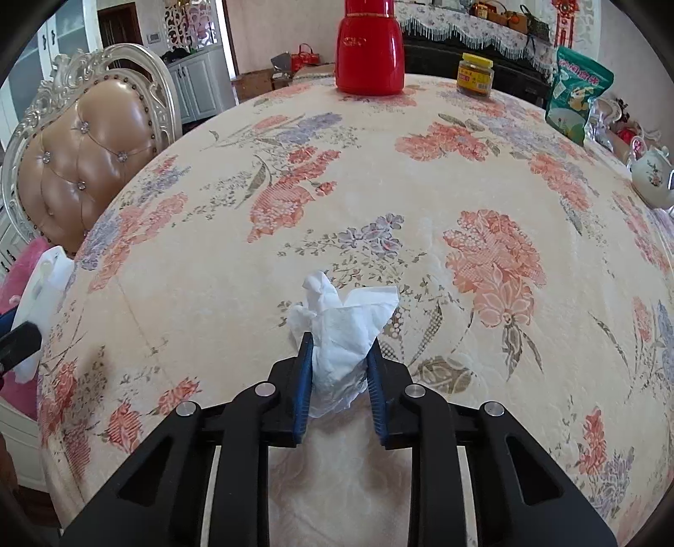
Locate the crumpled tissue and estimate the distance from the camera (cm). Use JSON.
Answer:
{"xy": [342, 333], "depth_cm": 10.1}

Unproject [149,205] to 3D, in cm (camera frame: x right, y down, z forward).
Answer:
(-22.0, -8.5, 23.5)

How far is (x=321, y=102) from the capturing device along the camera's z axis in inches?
14.88

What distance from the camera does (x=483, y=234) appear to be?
183 mm

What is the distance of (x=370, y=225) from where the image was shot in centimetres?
19.1

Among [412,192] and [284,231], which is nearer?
[284,231]

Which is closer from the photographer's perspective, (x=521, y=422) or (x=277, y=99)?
(x=521, y=422)

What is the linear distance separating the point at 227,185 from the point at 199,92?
10.137 ft

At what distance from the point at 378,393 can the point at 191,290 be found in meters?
0.148

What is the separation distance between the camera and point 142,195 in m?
0.252

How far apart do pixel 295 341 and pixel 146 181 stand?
0.325 m

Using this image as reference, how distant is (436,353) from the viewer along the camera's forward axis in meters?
0.133

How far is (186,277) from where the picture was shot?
0.171 m

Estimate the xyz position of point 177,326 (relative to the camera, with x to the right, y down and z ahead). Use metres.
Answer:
(-0.107, 0.033, 0.148)

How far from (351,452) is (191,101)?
3421mm

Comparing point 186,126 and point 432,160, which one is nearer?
point 432,160

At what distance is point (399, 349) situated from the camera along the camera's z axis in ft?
0.445

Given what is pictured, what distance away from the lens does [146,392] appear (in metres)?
0.120
